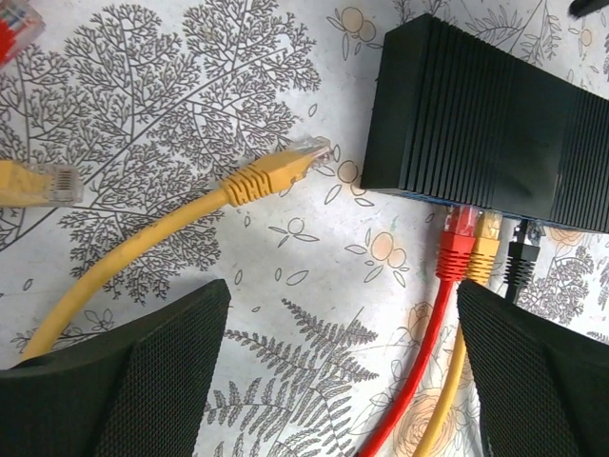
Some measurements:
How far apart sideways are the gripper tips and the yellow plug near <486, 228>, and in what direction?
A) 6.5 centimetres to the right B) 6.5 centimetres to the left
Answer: A
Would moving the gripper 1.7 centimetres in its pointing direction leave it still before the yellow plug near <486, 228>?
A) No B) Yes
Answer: B
